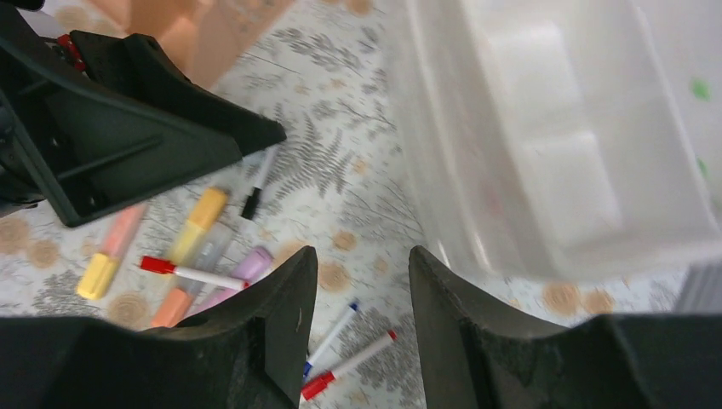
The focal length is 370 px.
Q: Scanning the photo bottom row first and moving up, which gets encountered earlier, the red-capped marker at (322, 381) or the orange highlighter at (96, 280)?
A: The red-capped marker
Q: Would shifting the blue pen at (346, 317) to the left, in the camera's view, reduce its clearance from the orange highlighter at (96, 280)?
A: Yes
Q: If we keep only the pixel columns to the right of the red-capped marker at (322, 381)'s center, is the orange highlighter at (96, 280)'s center kept?
A: No
Q: To approach the pink highlighter at (256, 262) from its side facing toward the gripper, should you come in from the left or right, in the camera's view?
A: Right
Q: If a waterline drawn on the image rose steadily from its bottom edge, which of the red-capped marker at (322, 381) or the orange highlighter at (96, 280) would it reach first?
A: The red-capped marker
